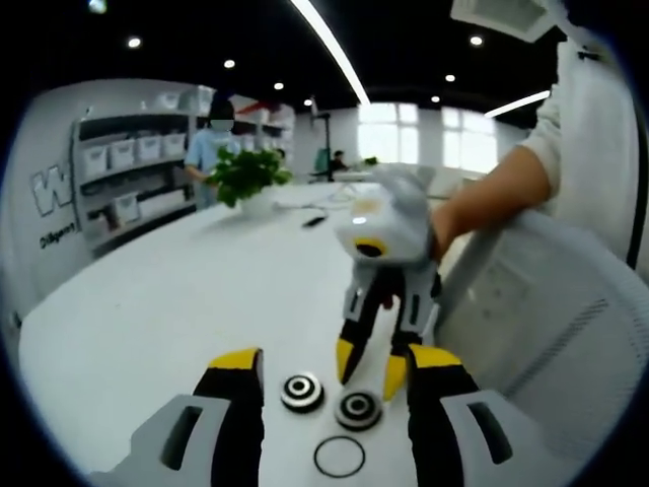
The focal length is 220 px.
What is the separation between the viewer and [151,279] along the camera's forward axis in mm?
395

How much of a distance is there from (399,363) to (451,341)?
0.490 feet

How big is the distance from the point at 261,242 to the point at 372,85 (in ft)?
14.877

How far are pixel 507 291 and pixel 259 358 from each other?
10.20 inches

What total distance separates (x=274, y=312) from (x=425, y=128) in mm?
5374

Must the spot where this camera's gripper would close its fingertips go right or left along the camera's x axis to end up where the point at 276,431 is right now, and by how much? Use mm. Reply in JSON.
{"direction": "left", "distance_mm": 54}

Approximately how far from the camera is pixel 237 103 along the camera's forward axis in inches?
114.27

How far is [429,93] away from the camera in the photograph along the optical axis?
3411 mm

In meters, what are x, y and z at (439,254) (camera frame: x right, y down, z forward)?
(0.120, 0.005, 0.218)

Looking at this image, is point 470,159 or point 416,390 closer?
point 416,390

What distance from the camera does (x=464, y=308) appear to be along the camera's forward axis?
0.841ft

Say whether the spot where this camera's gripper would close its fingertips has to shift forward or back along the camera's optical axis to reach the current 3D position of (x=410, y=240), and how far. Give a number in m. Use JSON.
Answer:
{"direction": "forward", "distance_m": 0.039}

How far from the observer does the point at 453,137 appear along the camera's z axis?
4.020 metres

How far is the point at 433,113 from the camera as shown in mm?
3964

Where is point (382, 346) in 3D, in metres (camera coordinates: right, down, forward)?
(0.064, 0.120, 0.243)

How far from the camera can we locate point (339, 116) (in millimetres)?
4633

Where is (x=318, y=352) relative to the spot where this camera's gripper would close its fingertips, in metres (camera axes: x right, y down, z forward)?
(-0.018, 0.066, 0.124)

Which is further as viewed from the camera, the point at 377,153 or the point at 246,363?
the point at 377,153

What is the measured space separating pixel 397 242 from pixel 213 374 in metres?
0.144

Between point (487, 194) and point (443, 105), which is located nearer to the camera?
point (487, 194)

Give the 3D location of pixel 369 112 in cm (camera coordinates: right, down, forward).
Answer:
(93.4, -332.6, 441.7)

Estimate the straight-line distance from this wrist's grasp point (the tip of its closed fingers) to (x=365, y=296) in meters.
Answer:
0.097

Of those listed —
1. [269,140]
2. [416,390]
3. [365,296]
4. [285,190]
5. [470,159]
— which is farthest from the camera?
[470,159]

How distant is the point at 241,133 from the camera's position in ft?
10.081

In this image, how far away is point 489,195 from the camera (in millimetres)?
208

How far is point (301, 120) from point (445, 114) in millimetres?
3525

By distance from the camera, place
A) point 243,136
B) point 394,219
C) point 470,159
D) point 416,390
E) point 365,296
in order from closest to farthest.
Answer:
1. point 416,390
2. point 394,219
3. point 365,296
4. point 243,136
5. point 470,159
